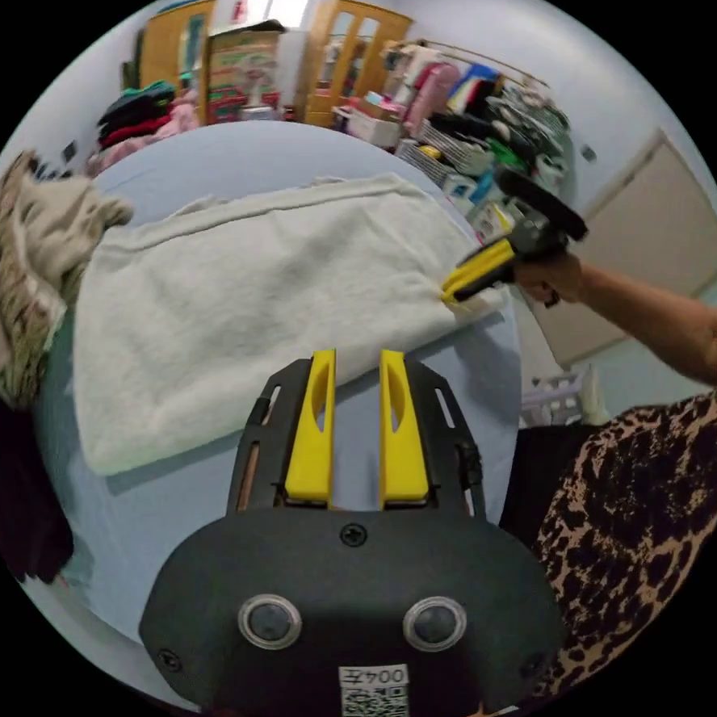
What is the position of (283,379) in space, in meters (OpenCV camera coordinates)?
(-0.033, 0.009, 0.097)

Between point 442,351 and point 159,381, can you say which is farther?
point 442,351

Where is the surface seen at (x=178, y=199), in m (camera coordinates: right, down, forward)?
(-0.317, -0.283, 0.260)

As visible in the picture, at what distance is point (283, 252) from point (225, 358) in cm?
14.2

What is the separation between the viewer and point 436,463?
6.8cm

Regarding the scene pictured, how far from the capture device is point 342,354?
0.228 m

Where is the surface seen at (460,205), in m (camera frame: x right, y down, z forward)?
(0.669, -0.988, 1.191)

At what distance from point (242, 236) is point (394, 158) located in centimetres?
52.0

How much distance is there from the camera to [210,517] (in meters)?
0.160

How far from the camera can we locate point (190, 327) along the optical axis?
0.693 feet

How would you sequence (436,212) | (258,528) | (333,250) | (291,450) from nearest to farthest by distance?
(258,528), (291,450), (333,250), (436,212)

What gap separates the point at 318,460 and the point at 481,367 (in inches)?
12.07

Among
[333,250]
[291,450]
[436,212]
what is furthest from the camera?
[436,212]

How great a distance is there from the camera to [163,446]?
6.65 inches

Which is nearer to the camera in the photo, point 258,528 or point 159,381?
point 258,528

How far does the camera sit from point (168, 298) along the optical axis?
205 millimetres

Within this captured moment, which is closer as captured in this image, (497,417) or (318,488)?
(318,488)

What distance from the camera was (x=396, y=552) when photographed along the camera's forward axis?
0.138ft

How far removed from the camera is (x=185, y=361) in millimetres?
202

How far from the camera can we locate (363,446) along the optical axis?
0.733 ft

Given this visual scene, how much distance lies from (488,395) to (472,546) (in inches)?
11.69

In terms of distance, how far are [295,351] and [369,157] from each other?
0.551 m

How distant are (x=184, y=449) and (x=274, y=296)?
7.42 inches
